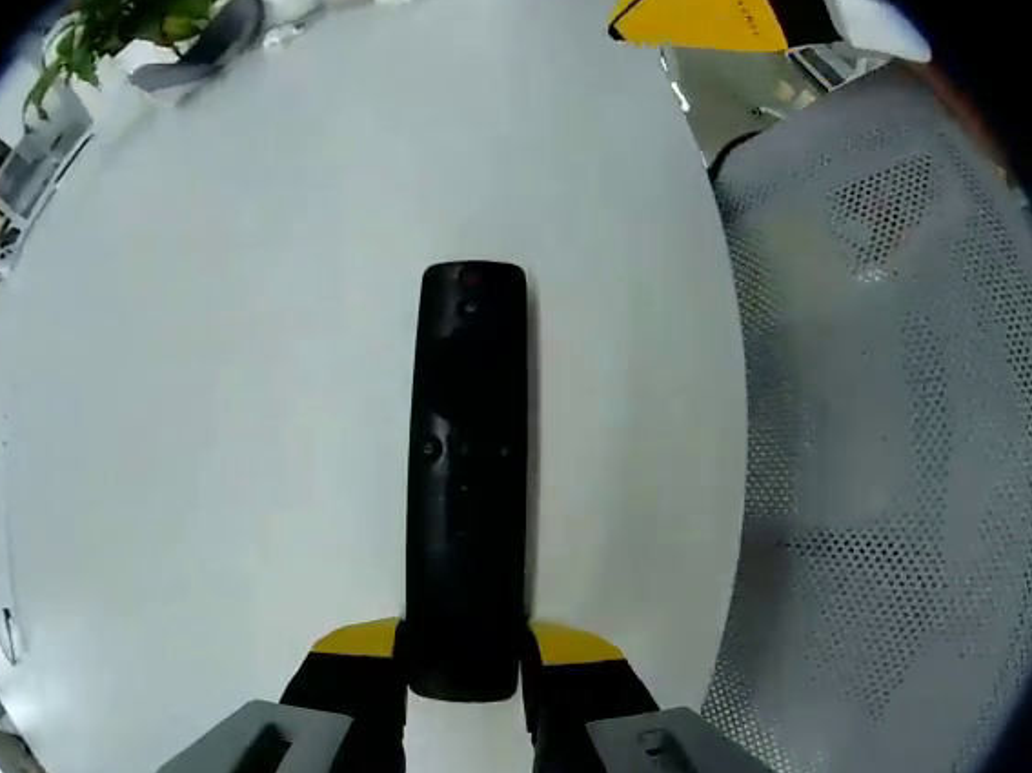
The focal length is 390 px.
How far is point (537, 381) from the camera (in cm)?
13.3
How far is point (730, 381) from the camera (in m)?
0.126
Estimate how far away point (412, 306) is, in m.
0.140
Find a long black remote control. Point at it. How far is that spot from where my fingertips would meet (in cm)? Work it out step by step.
Where the fingertips would meet: pixel (465, 577), depth ~ 12.4 cm
Long black remote control: pixel (463, 626), depth ~ 10.2 cm
Forward = object depth - fingertip depth = 10.2 - 12.4 = -2.2 cm
Right of the fingertips ~ 0.0 cm
Down from the fingertips ~ 0.7 cm
Distance = sqrt(forward**2 + right**2 + down**2) = sqrt((-2.2)**2 + 0.0**2 + 0.7**2) = 2.3 cm
